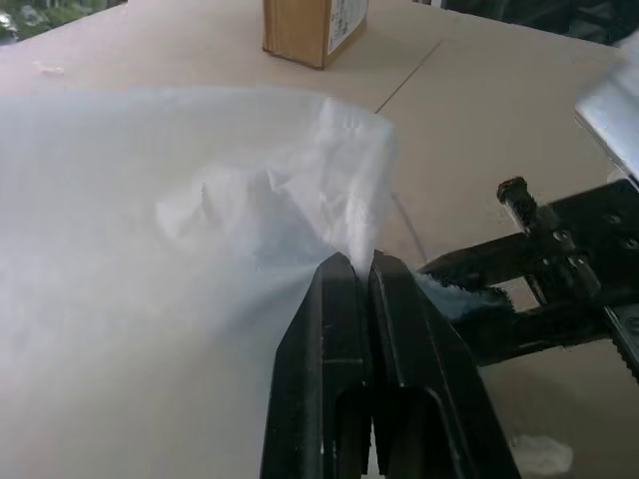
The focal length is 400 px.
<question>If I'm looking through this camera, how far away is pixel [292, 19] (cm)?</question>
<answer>Approximately 37.6 centimetres.</answer>
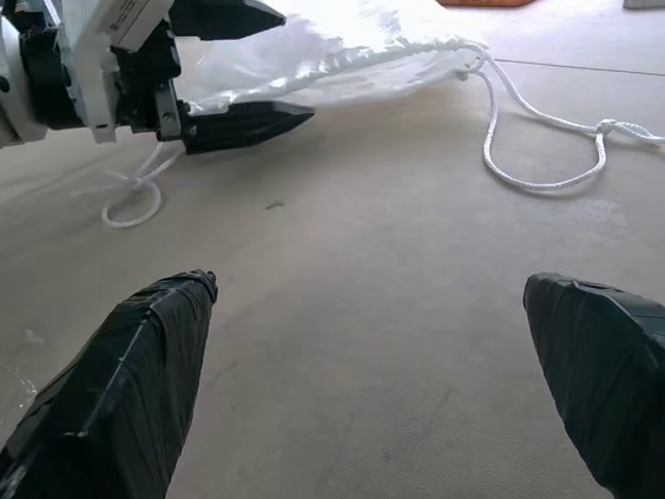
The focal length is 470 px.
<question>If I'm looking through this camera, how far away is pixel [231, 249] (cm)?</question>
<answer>Approximately 21.0 centimetres.</answer>
